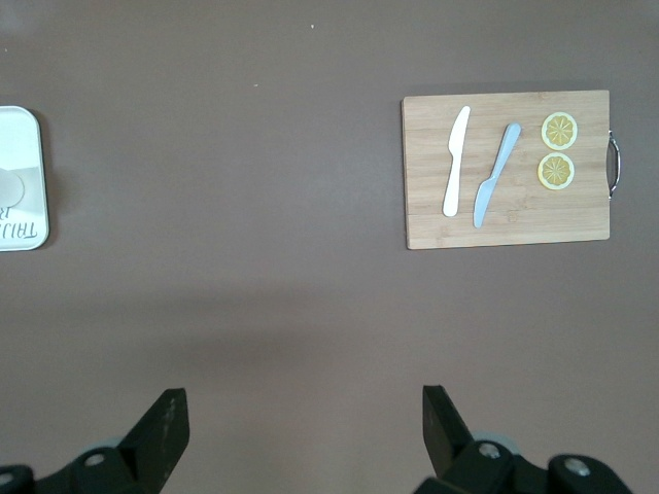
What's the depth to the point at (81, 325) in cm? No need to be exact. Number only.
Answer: 63
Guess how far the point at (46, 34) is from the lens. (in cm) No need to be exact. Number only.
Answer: 61
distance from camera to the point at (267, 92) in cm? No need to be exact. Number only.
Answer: 62
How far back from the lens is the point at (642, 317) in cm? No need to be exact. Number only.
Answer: 66
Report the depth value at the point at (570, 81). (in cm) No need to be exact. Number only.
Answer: 63
